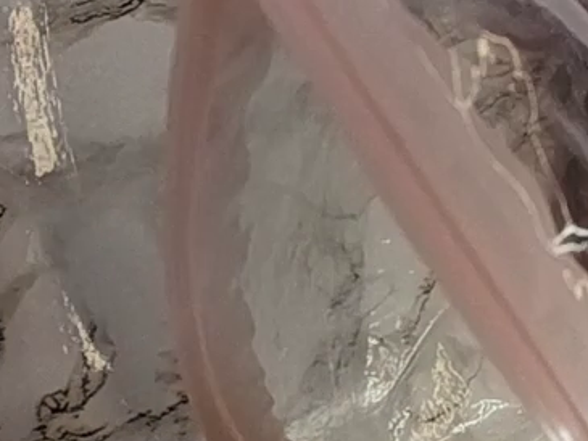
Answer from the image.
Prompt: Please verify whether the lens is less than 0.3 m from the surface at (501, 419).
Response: yes

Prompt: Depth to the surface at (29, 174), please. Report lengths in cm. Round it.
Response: about 12 cm

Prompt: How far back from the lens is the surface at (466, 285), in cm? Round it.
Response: about 19 cm

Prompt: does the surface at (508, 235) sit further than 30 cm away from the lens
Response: no

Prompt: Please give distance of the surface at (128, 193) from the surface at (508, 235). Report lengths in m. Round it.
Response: about 0.14 m

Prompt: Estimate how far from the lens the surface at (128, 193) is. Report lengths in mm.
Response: about 133 mm

